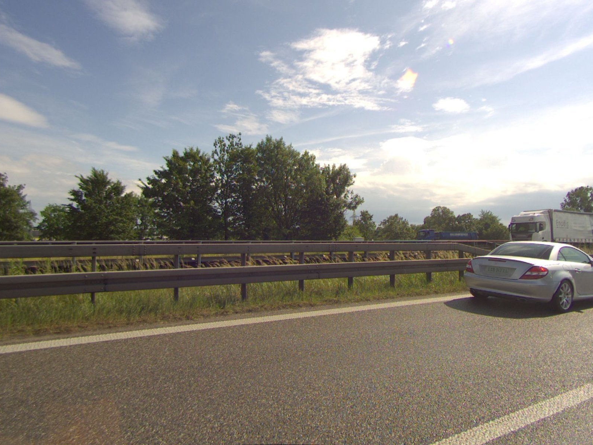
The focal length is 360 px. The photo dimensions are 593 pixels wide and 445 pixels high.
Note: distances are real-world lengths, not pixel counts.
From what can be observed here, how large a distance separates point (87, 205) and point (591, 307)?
38.0 m

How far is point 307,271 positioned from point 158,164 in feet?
86.7

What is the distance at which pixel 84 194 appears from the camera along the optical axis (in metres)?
32.5

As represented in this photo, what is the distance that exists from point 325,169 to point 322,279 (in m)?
30.9

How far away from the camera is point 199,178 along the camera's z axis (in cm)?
3340

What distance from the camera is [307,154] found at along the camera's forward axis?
1331 inches

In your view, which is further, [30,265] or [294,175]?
[294,175]

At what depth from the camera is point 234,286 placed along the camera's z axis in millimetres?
7464

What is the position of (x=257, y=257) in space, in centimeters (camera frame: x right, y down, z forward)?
(-93, 78, 850)

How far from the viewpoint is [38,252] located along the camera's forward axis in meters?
5.30

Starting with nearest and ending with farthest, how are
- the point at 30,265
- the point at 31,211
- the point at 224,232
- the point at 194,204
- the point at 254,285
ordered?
the point at 30,265 < the point at 254,285 < the point at 194,204 < the point at 224,232 < the point at 31,211

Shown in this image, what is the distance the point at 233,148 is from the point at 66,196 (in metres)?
17.7

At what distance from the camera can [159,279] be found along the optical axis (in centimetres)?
599

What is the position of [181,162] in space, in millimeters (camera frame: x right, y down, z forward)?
(-9560, -4807, 29896)

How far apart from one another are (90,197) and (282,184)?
1744 centimetres

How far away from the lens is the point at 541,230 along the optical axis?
3486 cm

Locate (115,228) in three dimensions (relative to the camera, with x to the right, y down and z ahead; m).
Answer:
(-18.28, 0.58, 36.00)

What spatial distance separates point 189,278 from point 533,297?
20.3 ft

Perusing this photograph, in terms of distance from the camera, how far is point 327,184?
3668 centimetres

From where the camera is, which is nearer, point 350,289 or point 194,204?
point 350,289

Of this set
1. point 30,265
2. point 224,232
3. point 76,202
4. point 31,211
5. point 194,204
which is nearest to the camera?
point 30,265

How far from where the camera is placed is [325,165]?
39.2 m

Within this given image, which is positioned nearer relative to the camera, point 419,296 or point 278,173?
point 419,296
